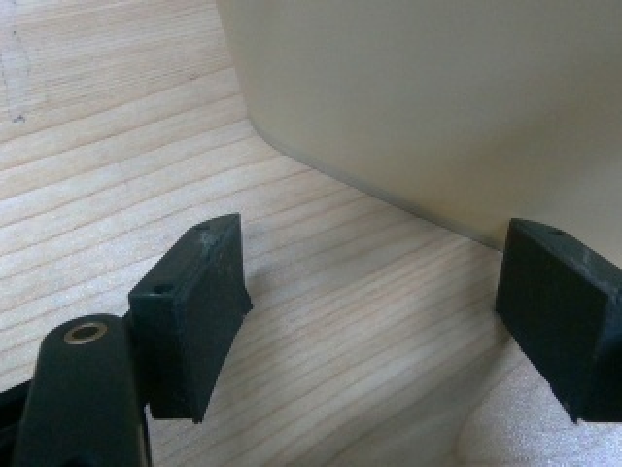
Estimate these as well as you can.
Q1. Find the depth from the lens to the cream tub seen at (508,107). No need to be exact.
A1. 82 mm

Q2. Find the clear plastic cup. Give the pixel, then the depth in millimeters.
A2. not visible

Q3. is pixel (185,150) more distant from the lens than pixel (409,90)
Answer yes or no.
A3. yes

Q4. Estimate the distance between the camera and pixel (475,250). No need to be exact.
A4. 116 mm

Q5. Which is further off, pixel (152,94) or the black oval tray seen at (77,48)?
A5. no black oval tray in this image

